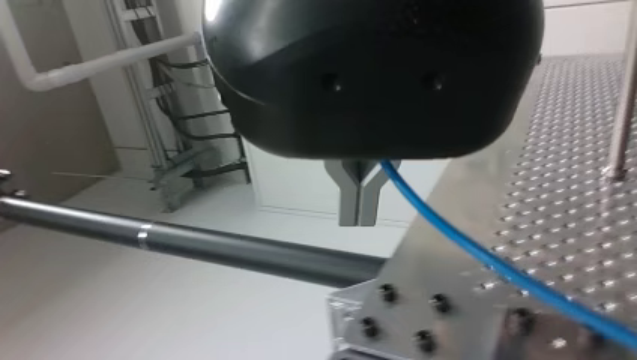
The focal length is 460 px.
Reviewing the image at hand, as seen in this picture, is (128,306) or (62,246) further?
(62,246)

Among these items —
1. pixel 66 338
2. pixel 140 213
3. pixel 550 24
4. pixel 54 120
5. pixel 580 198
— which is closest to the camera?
pixel 580 198

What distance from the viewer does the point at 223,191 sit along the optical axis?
83.26 inches

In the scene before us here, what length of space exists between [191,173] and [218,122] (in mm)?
268

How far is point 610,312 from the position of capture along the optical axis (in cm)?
23.3

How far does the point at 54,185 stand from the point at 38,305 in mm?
928

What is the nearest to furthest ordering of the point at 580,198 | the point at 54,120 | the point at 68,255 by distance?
the point at 580,198 < the point at 68,255 < the point at 54,120

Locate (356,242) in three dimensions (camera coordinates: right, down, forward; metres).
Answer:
(0.115, 0.166, 1.577)

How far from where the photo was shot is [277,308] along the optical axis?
1329 mm

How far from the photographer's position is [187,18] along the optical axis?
189.5 centimetres

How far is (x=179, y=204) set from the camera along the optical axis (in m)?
2.051

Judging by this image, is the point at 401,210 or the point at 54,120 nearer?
the point at 401,210

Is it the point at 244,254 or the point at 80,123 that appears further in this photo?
the point at 80,123

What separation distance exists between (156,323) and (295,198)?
2.230 ft

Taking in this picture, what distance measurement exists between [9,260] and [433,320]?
207.4 centimetres

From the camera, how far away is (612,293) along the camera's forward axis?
24.6cm

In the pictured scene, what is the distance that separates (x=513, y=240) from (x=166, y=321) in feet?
4.128

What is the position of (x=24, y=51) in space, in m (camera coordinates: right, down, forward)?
(-0.916, -0.438, 1.399)

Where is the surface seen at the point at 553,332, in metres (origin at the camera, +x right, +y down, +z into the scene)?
(0.111, 0.067, 0.221)

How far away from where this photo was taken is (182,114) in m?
2.023

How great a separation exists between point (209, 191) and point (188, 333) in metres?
0.948

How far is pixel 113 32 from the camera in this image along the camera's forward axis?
1.724m

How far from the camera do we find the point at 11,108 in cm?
206.4
